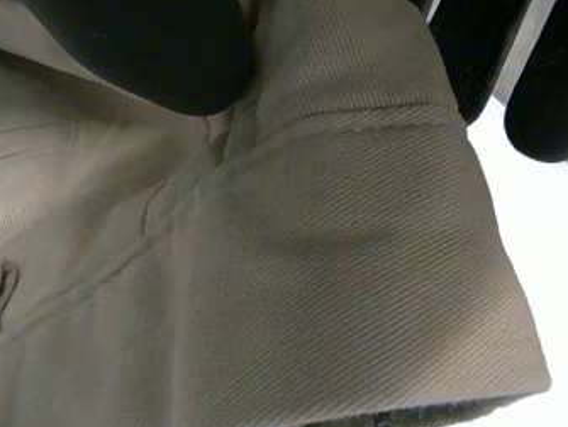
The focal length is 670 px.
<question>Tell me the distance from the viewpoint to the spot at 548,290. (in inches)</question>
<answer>18.5 in</answer>
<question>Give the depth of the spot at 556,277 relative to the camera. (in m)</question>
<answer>0.489 m</answer>
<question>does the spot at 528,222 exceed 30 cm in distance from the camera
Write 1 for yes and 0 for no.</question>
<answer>1</answer>
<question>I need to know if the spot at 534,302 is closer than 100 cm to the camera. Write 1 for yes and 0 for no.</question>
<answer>1</answer>
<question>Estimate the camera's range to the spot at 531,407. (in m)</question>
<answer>0.369 m</answer>
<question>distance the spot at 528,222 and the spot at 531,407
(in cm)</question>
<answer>19.7 cm</answer>
